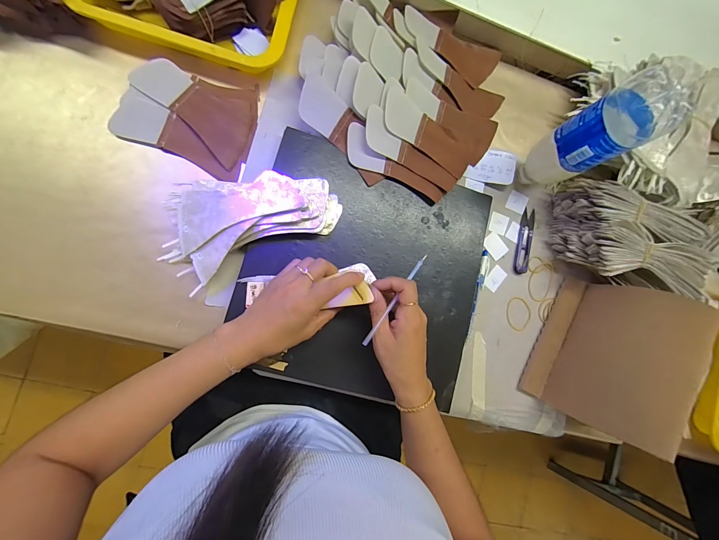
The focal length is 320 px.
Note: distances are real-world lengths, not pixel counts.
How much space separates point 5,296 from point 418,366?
48.7 centimetres

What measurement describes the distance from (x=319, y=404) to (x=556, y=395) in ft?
1.09

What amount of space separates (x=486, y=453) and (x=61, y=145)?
1490 mm

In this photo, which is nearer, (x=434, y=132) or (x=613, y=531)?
(x=434, y=132)

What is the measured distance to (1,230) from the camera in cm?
37.7

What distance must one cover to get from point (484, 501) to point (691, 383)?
118.2cm

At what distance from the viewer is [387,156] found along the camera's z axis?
418mm

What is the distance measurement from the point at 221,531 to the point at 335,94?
1.420 feet

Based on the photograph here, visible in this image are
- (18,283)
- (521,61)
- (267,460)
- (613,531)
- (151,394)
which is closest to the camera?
(267,460)

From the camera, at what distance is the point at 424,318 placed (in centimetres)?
35.3

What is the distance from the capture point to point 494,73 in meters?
0.48

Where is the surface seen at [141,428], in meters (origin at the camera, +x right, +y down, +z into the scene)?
(-0.210, 0.152, 0.304)

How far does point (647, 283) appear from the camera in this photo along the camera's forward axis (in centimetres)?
45.5

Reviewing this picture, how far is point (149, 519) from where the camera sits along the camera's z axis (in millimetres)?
194

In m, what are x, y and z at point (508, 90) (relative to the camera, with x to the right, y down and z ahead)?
(0.229, -0.277, 0.488)

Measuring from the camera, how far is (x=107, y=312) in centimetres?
38.9

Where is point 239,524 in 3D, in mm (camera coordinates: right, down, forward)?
(-71, 150, 188)

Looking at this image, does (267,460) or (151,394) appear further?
(151,394)

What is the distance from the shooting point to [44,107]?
0.39 m

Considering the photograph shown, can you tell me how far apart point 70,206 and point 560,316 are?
0.67 meters

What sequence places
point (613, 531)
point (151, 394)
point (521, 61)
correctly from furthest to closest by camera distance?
point (613, 531)
point (521, 61)
point (151, 394)

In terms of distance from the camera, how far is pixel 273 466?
9.18 inches

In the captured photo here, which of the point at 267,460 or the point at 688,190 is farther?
the point at 688,190
